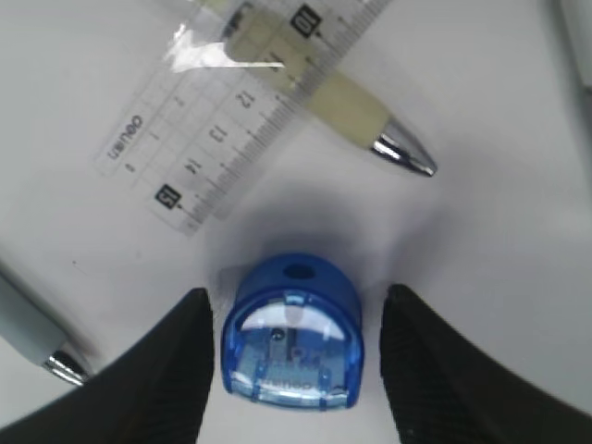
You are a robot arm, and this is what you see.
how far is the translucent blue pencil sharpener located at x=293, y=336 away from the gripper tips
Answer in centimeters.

Around 1.1 centimeters to the translucent blue pencil sharpener located at x=293, y=336.

